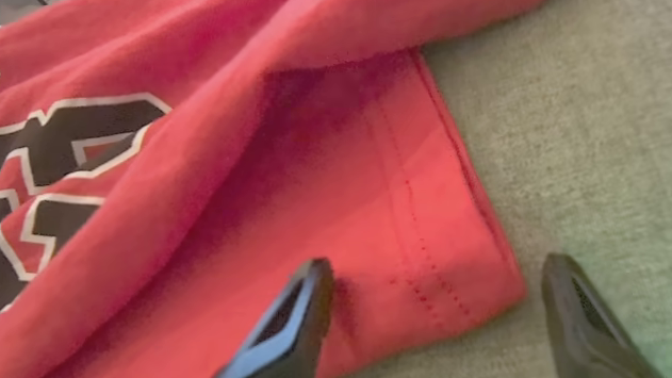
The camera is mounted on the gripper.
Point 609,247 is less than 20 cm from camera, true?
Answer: yep
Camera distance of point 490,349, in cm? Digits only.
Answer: 9.5
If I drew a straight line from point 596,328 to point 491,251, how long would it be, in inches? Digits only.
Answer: 1.1
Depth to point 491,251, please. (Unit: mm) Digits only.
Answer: 100
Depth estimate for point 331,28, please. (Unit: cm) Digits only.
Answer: 13.8
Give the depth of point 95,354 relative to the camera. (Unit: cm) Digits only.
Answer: 14.9
